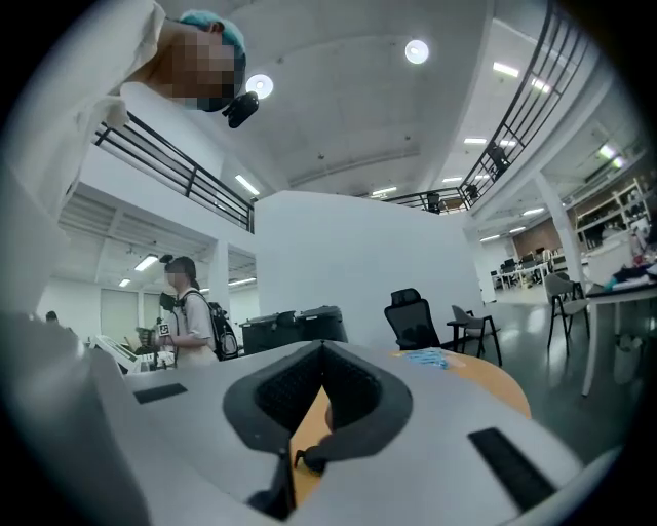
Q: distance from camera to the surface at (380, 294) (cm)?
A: Approximately 225.1 centimetres
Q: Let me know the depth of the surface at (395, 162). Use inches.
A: Approximately 196.4 inches
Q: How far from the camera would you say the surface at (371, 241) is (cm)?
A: Approximately 241.0 centimetres
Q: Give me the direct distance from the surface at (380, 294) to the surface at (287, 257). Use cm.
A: Approximately 164.3 centimetres
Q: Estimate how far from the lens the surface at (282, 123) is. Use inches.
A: Approximately 126.5 inches
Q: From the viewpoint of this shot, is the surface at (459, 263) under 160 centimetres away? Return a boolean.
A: False
